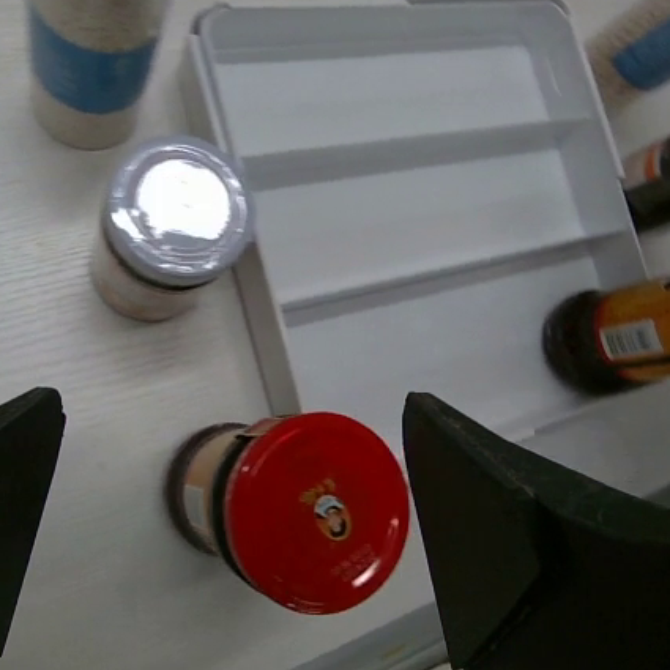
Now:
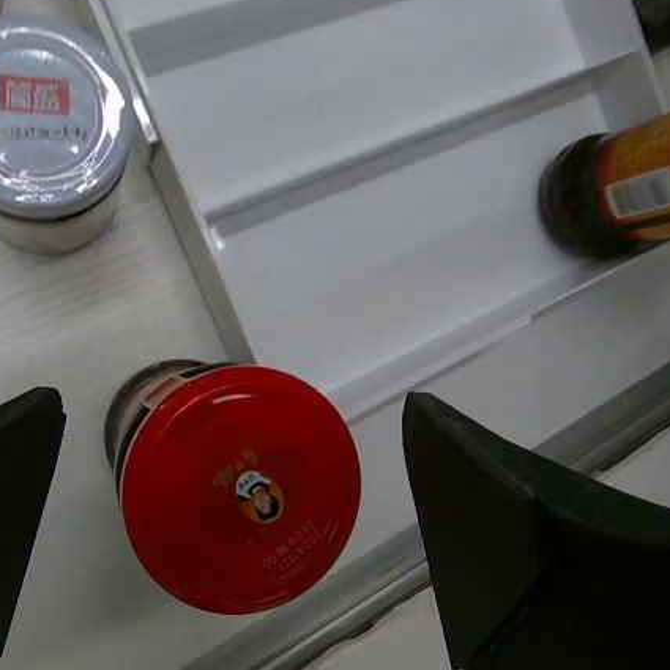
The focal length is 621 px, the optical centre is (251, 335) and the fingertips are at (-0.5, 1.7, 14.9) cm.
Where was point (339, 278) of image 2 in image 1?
[377, 376]
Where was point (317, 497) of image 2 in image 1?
[376, 525]
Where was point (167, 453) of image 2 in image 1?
[268, 471]
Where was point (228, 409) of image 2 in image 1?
[316, 444]
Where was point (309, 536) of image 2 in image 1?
[367, 557]
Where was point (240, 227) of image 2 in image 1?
[302, 321]
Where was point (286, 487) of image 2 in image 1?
[353, 513]
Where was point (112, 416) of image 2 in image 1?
[178, 463]
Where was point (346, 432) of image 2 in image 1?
[400, 477]
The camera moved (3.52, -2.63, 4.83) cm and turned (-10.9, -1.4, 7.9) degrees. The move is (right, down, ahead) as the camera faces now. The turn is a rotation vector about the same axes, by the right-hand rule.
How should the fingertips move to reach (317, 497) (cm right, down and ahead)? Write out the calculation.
Same point in image 1: (376, 525)
Lens distortion: small
Without the rotation = (376, 525) rotated by (10.9, 1.4, -7.9) degrees = (403, 383)
Shift in y = 383 - 497 = -114 px
Pixels from centre = 383 - 335 = 48 px
Depth = (focal length * move down - pixels from centre * move ahead) / shift = (621 * (-2.63) - 48 * 4.83) / (-114) = (-1633.23 - 231.84) / (-114) = -1865.07 / (-114) = 16.4 cm
Right of the camera = (x - centre x) * depth / focal length = (317 - 251) * 16.4 / 621 = 1.7 cm
Down from the camera = (y - centre y) * depth / focal length = (497 - 335) * 16.4 / 621 = 4.3 cm
From the fingertips = (right, down, depth) - fingertips = (1.7, 4.3, 16.4) - (-0.5, 1.7, 14.9) = (2.2, 2.6, 1.5) cm
Would closing now pinch that exact spot? no
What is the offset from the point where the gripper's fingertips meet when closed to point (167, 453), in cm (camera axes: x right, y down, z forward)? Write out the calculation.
Same point in image 1: (268, 471)
Lens distortion: small
Without the rotation = (268, 471) rotated by (10.9, 1.4, -7.9) degrees = (293, 347)
Shift in x = 293 - 167 = 126 px
Pixels from centre = 293 - 251 = 42 px
Depth = (focal length * move right - pixels from centre * move ahead) / shift = (621 * 3.52 - 42 * 4.83) / 126 = (2185.92 - 202.86) / 126 = 1983.06 / 126 = 15.7 cm
Right of the camera = (x - centre x) * depth / focal length = (167 - 251) * 15.7 / 621 = -2.1 cm
Down from the camera = (y - centre y) * depth / focal length = (453 - 335) * 15.7 / 621 = 3.0 cm
From the fingertips = (right, down, depth) - fingertips = (-2.1, 3.0, 15.7) - (-0.5, 1.7, 14.9) = (-1.6, 1.3, 0.8) cm
Would closing now pinch that exact spot? maybe
